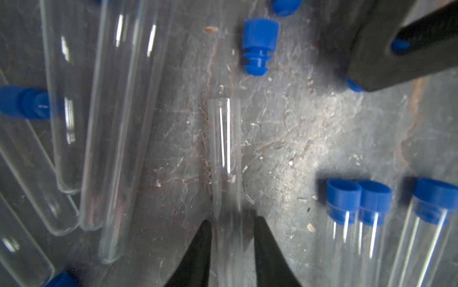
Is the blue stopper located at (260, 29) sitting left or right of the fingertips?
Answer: Going by the photo, right.
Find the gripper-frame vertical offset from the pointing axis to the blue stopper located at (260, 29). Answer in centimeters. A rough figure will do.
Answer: The up/down move of the end effector in its own frame that lines it up with the blue stopper located at (260, 29) is 10 cm up.
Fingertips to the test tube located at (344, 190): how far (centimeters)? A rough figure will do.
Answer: The test tube located at (344, 190) is 6 cm away.
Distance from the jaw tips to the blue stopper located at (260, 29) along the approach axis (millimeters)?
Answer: Around 19 mm forward.
